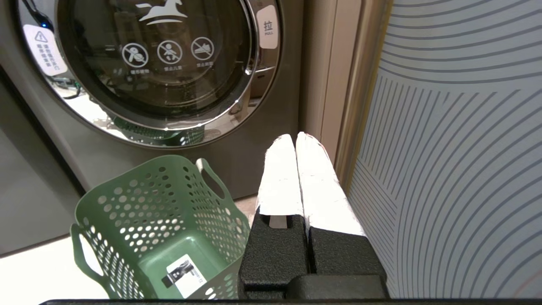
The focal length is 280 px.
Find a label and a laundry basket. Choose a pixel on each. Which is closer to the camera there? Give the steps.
Label: at (38, 35), depth ≈ 52.3 cm
Laundry basket: at (164, 231), depth ≈ 82.4 cm
Depths: 52.3 < 82.4
Closer: label
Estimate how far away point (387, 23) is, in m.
0.355
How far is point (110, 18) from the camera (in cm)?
54.4
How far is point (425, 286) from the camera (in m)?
0.396
